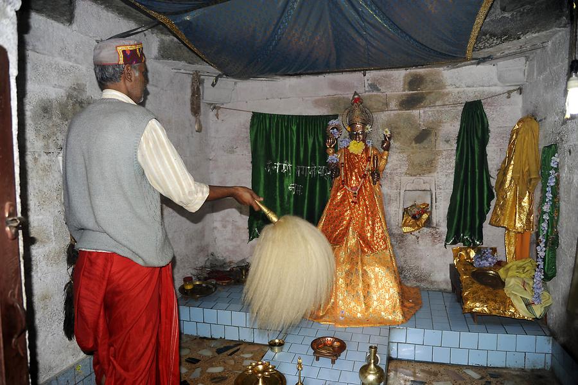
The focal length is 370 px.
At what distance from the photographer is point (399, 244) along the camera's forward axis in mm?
5523

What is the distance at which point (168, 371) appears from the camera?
7.77ft

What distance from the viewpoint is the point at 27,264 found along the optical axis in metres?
3.01

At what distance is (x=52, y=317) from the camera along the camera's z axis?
3.21 m

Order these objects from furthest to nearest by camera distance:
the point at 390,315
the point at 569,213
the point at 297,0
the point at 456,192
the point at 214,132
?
the point at 214,132, the point at 456,192, the point at 390,315, the point at 569,213, the point at 297,0

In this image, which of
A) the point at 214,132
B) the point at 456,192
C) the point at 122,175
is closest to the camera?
the point at 122,175

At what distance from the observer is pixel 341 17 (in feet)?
10.5

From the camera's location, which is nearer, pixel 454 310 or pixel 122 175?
pixel 122 175

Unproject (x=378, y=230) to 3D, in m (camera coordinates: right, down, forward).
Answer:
(1.14, 0.48, 4.70)

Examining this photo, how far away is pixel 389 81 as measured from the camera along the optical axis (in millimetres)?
5414

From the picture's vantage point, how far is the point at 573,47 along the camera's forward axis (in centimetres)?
339

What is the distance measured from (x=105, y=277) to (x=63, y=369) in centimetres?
199

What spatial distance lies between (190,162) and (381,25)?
341 cm

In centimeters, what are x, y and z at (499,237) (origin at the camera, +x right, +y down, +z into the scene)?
(295, 63, 517)

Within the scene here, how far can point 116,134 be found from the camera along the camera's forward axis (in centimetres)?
190

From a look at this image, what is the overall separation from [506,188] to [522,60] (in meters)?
1.70

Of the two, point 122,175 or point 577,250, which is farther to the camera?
point 577,250

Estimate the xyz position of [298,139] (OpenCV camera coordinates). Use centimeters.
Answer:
(15, -82, 567)

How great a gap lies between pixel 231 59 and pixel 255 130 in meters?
1.76

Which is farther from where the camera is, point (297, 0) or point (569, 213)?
point (569, 213)

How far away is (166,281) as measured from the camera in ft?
7.59

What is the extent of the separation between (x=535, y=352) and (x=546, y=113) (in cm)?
263

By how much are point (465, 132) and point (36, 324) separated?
5365 millimetres
